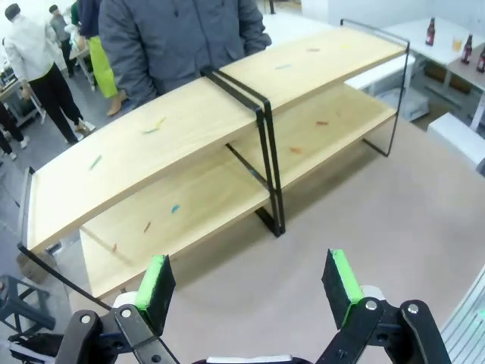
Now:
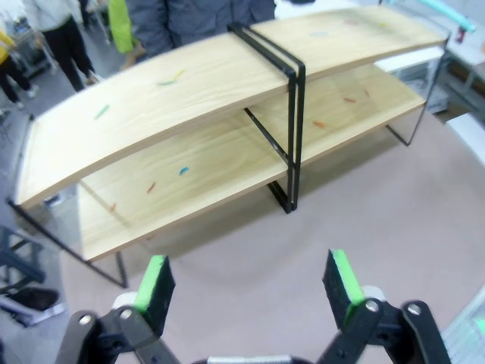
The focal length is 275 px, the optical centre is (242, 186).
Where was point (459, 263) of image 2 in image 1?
[451, 259]
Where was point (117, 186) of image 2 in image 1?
[116, 228]
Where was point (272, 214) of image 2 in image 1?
[263, 240]
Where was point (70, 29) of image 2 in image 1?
[55, 78]
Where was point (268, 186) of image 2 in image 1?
[257, 214]
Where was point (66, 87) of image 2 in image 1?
[56, 136]
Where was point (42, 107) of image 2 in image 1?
[35, 156]
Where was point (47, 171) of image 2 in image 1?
[52, 219]
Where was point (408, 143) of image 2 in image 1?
[386, 154]
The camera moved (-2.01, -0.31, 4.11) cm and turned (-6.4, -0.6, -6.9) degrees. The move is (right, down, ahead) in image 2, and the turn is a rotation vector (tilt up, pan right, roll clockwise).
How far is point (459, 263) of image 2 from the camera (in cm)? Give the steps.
In image 1: (451, 259)
Lens distortion: too large to triangulate
Depth by eye ≈ 47.5 cm
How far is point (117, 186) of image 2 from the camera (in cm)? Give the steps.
In image 1: (116, 228)
Lens distortion: too large to triangulate
Depth by eye ≈ 50.3 cm
